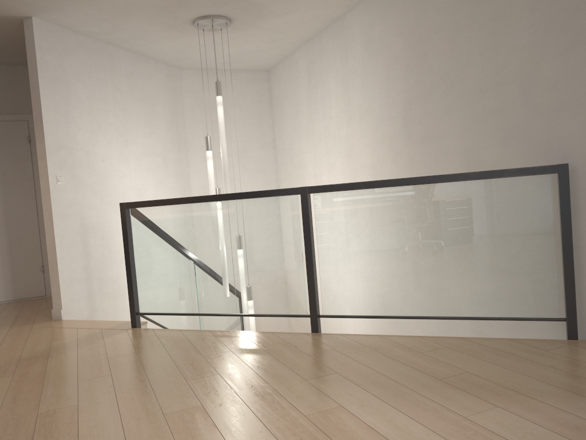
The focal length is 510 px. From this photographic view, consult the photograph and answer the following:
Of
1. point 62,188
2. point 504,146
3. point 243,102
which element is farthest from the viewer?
point 243,102

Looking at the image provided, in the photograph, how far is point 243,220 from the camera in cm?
364

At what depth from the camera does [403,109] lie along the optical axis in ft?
14.2

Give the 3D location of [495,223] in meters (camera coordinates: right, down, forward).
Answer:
(1.20, 0.02, 3.02)

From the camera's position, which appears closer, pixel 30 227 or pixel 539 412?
pixel 539 412

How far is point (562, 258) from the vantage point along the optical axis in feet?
9.56

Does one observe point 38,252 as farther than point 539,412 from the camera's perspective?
Yes

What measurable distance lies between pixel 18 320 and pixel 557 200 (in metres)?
4.59

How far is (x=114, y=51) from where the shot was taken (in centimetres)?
541

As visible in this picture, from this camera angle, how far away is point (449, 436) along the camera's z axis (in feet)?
6.23

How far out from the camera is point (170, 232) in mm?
3880

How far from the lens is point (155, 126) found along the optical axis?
19.7 ft

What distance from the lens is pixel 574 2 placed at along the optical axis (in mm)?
2803

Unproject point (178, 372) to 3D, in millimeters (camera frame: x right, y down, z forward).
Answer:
(-650, 865, 2890)

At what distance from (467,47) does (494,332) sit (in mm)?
2011

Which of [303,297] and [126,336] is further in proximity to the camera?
[126,336]

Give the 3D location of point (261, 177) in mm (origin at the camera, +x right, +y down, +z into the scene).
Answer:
(-438, -588, 7001)

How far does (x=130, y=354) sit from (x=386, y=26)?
11.0 ft

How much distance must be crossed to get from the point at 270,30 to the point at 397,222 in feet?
9.98

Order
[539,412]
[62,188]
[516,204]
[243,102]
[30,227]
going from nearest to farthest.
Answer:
[539,412]
[516,204]
[62,188]
[30,227]
[243,102]

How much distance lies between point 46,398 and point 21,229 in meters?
3.80

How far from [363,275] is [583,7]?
198 centimetres

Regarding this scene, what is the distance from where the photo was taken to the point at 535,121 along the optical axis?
122 inches
